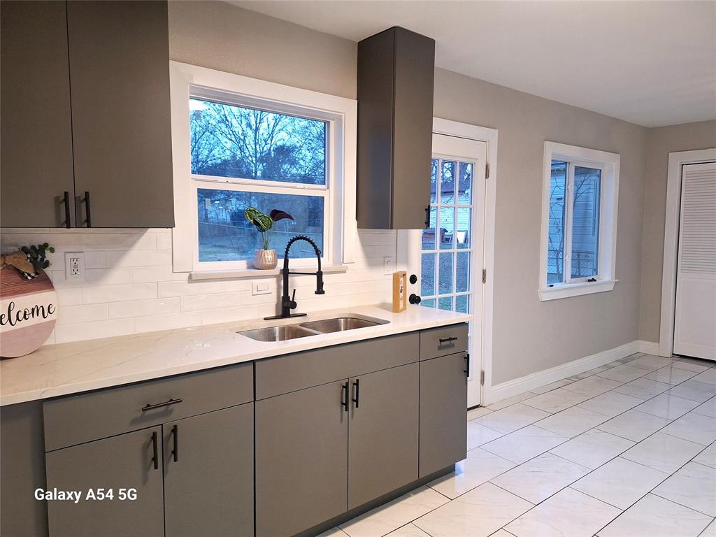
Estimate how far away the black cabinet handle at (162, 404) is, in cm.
164.1
